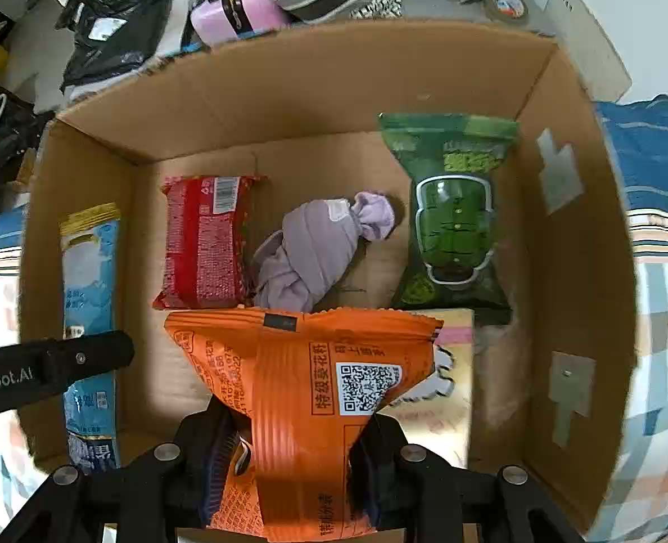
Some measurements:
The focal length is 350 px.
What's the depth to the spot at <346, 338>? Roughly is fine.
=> 10 centimetres.
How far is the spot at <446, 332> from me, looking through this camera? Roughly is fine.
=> 18 centimetres.
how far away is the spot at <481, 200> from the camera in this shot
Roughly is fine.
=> 18 centimetres.
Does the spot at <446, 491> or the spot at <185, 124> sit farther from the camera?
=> The spot at <185, 124>.
